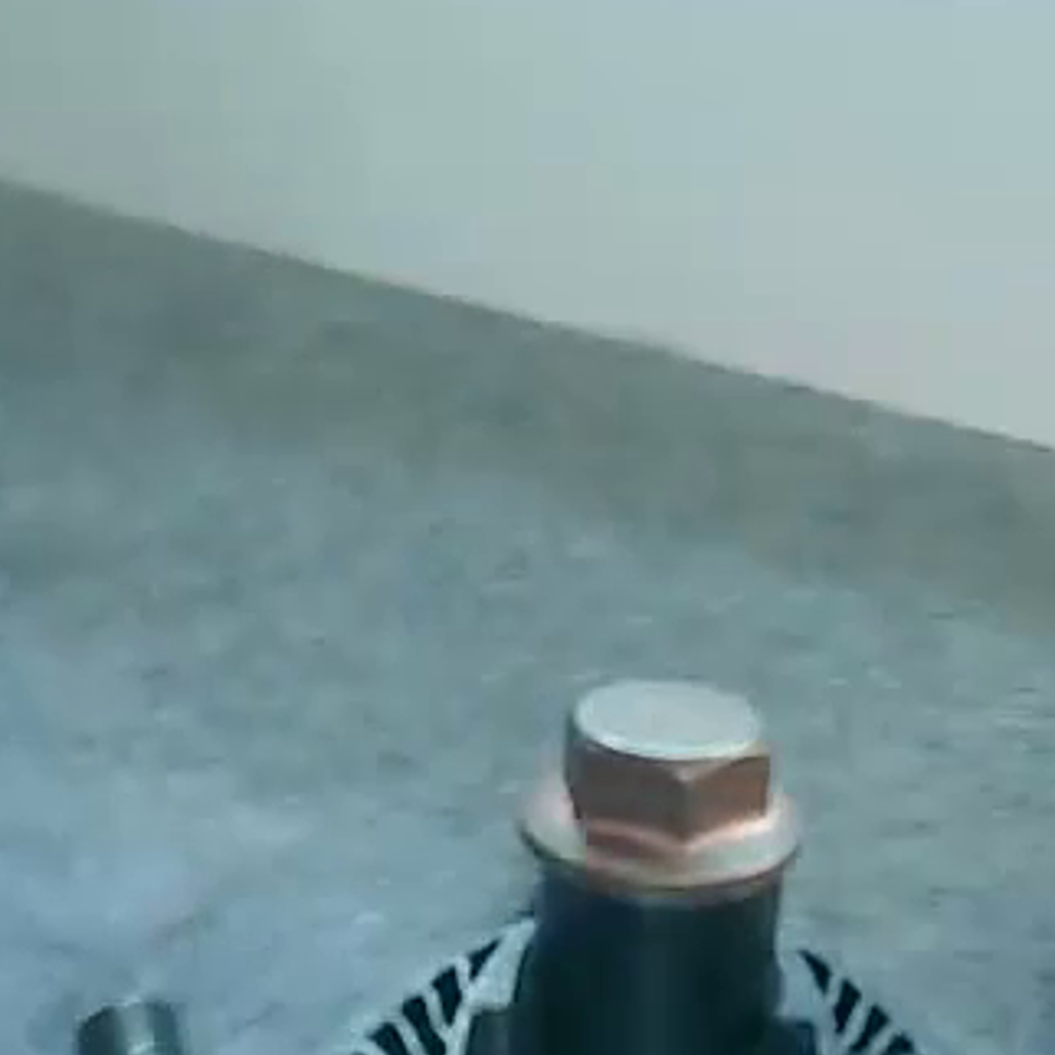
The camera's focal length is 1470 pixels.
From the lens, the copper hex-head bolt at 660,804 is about 4 inches away.
